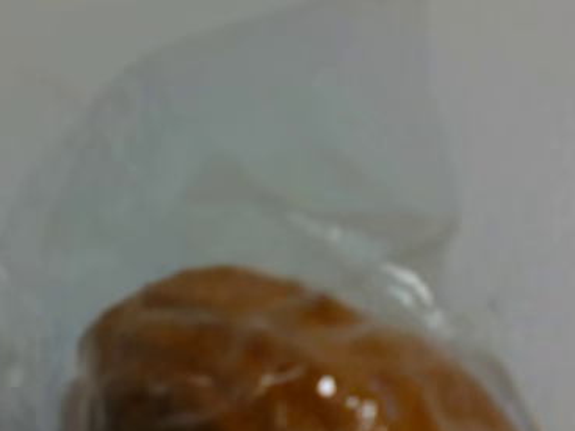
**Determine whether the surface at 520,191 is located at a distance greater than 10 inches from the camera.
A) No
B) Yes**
A) No

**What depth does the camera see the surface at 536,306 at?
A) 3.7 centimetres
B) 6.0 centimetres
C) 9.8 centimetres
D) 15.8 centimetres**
D) 15.8 centimetres

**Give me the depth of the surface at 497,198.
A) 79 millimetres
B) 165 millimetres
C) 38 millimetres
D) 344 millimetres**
B) 165 millimetres

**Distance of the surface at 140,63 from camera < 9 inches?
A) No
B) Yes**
B) Yes

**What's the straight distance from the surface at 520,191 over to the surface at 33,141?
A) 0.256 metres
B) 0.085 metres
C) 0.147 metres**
B) 0.085 metres

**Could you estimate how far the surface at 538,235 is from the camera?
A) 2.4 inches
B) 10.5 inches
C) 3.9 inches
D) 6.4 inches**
D) 6.4 inches

